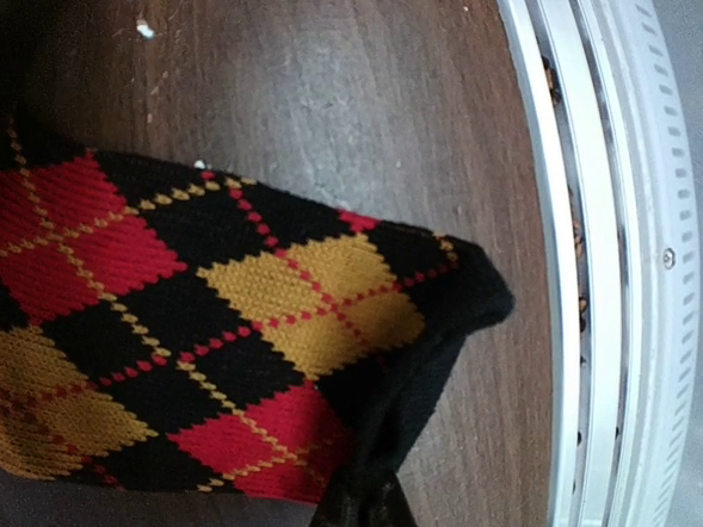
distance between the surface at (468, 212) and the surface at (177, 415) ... 3.7 in.
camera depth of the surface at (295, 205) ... 3.5 in.
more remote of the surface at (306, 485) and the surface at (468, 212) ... The surface at (468, 212).
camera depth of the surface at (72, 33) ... 2.8 in.
